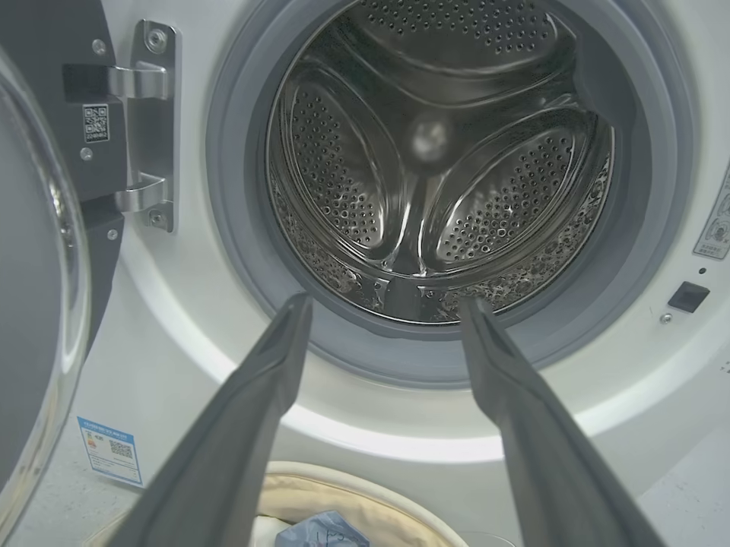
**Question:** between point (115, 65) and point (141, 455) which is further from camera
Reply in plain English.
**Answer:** My answer is point (141, 455).

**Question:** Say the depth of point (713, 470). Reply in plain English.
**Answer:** Point (713, 470) sits about 74.4 cm away.

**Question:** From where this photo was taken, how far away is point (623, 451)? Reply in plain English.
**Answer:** About 31.8 cm.

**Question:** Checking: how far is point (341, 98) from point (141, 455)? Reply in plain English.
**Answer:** ~50.3 cm

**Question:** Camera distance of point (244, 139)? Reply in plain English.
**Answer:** I'd say 24.7 cm.

